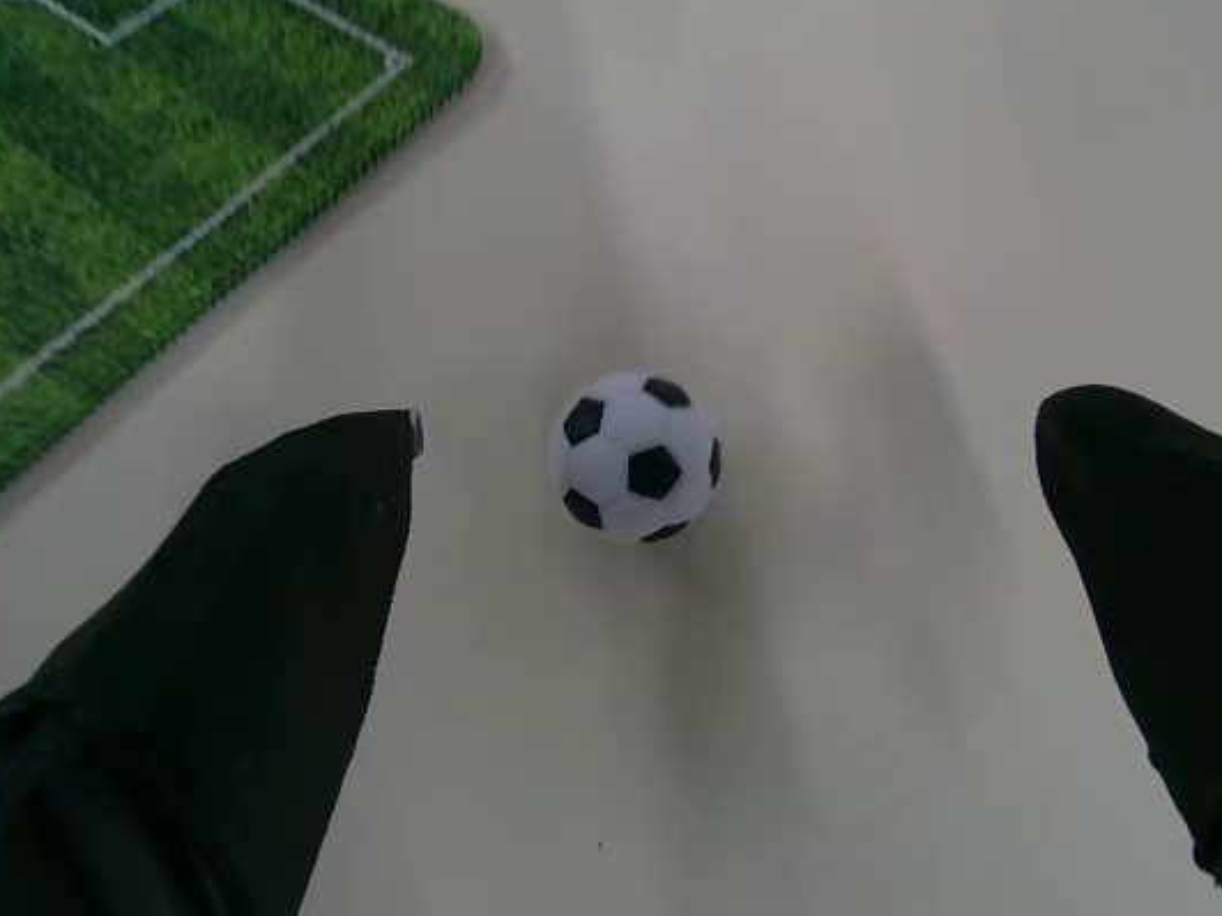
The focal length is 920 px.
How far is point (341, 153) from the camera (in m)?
0.17
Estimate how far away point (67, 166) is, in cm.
17.2
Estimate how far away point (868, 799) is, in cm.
11.5
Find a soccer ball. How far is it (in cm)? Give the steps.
Position in the image: (634, 445)
Endpoints: (551, 458), (719, 458)
Size in pixels = 719 − 551 = 168 px
Physical size ≈ 2.4 cm
Distance = focal length × physical size / size in pixels = 920 × 2.4 / 168 = 13.1 cm
